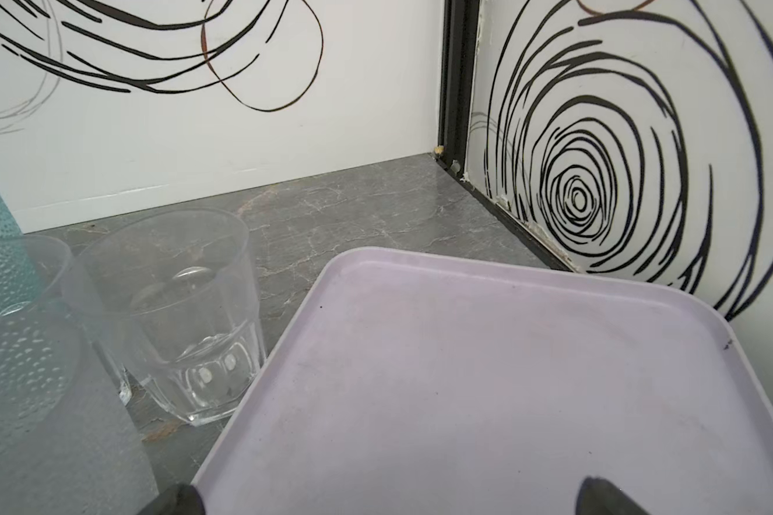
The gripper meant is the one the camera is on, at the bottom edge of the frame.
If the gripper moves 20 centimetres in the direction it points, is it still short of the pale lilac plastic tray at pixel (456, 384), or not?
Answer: Nope
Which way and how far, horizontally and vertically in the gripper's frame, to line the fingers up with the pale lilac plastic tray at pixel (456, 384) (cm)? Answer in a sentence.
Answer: In the end effector's frame, pointing the fingers straight at the pale lilac plastic tray at pixel (456, 384) calls for a shift of 4.4 centimetres to the right and 7.3 centimetres down.
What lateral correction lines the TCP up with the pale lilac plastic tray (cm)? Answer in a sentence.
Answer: Seen from the wrist camera, the pale lilac plastic tray is offset from the fingertips by 4.4 centimetres to the right.
